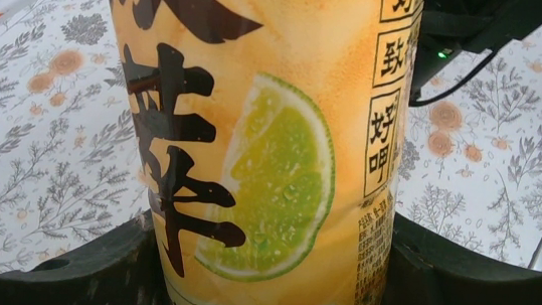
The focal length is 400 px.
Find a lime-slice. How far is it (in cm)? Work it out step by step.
Pixel: (280, 160)
Edge pixels: (223, 168), (331, 202)
Size in the image = √((331 - 223)² + (202 - 168)²) = 113 px
Actual size ≈ 2.0 cm
Distance = focal length × actual size / size in the image = 400 × 2.0 / 113 = 7.1 cm
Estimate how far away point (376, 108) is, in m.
0.068
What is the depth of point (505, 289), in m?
0.053
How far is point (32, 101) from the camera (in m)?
0.482
